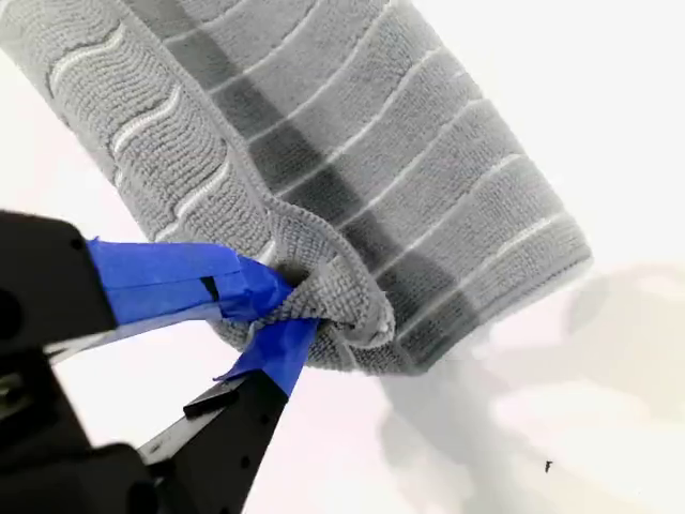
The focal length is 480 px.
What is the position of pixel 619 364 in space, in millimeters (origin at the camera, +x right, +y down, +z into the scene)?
(97, 38, 172)

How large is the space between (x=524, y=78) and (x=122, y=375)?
0.865ft

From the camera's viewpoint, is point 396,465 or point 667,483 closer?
point 667,483

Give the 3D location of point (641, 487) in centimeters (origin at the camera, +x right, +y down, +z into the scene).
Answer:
(10.4, 8.1, 17.0)

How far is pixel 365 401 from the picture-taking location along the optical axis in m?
0.217

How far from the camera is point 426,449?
0.674 ft

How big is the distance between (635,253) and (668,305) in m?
0.021

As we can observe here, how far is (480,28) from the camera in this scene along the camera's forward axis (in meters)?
0.180

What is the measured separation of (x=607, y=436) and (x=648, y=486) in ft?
0.068

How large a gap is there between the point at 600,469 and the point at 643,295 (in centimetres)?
6.5

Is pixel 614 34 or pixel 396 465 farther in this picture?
pixel 396 465

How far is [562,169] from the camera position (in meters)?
0.178

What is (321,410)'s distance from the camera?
22.7 centimetres

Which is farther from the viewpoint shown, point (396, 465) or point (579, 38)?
point (396, 465)

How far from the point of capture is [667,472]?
0.166 m

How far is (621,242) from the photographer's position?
6.77 inches

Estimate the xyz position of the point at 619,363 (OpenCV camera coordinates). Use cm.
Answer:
(9.7, 3.8, 17.2)

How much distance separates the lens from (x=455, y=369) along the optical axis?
198 mm

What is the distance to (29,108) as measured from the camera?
0.303m

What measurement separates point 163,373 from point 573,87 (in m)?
0.244

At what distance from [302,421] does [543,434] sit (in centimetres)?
10.7
